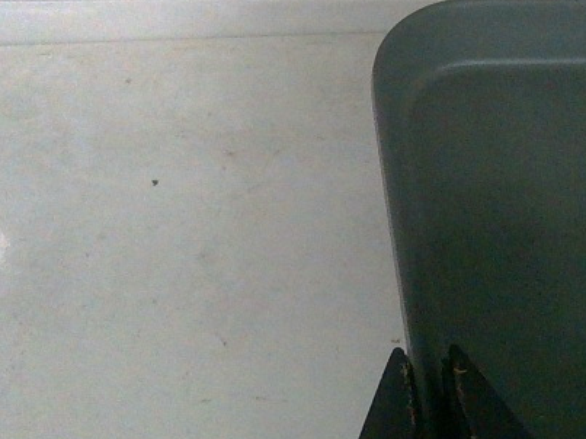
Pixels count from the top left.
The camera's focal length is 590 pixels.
**What's the range from the camera to the surface at x=172, y=131, in inches? Return JSON.**
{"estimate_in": 10.4}

**What's the range from the camera to the surface at x=522, y=38, in inches? Return JSON.**
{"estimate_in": 6.1}

**What's the range from the camera to the surface at x=160, y=316, in inches? Return JSON.**
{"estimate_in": 8.1}

**What's the range from the camera to the surface at x=448, y=406, in inches? Return JSON.**
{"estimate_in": 3.4}

